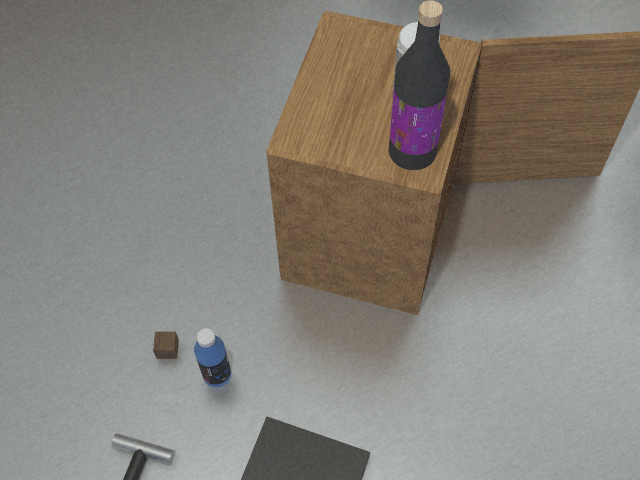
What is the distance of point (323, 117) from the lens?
4.603 feet

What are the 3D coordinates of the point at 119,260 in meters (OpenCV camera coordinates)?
(-0.406, 0.041, 1.754)

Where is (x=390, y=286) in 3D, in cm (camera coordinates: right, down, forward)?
(13.1, 8.7, 161.5)

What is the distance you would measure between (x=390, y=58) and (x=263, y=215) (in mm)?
486

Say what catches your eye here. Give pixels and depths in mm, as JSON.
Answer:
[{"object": "bottle", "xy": [212, 358], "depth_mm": 1506}]

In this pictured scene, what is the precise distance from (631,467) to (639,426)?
0.261ft

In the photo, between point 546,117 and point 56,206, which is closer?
point 546,117

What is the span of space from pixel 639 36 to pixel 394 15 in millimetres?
738

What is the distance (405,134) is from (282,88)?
759 mm

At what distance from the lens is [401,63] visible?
119.3 cm

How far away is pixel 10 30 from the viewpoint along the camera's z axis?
208.6cm

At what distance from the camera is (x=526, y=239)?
5.793ft

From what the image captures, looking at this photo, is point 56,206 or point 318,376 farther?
point 56,206

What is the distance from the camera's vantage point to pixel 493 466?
5.012ft

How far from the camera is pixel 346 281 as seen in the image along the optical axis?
5.413 feet

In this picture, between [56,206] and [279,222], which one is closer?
[279,222]

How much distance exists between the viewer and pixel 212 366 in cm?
152.5

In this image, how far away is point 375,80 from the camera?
4.731 ft
